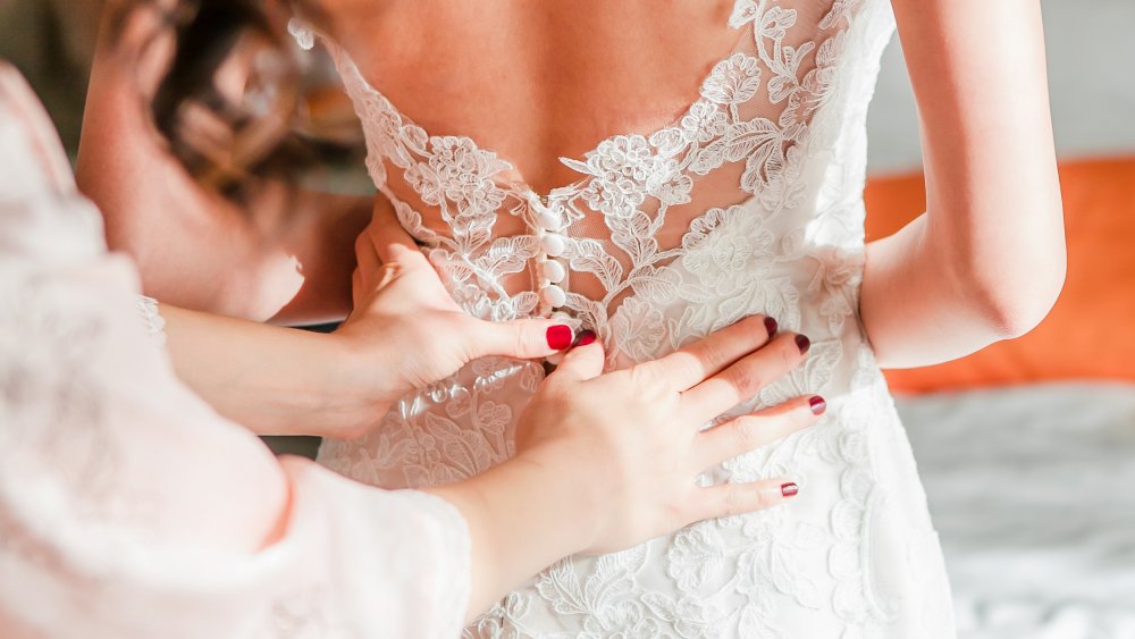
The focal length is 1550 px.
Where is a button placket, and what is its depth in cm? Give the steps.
Location: (549, 254)
Endpoints: (544, 198), (555, 310)
Span in the image = sqrt((555 - 544)^2 + (310 - 198)^2) = 113 px
True span ≈ 6.8 cm
Distance from the camera = focal length * true span / span in the image = 1550 * 6.8 / 113 = 93.3 cm
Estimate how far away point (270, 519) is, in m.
0.624
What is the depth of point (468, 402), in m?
0.979
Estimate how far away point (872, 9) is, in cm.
85.3
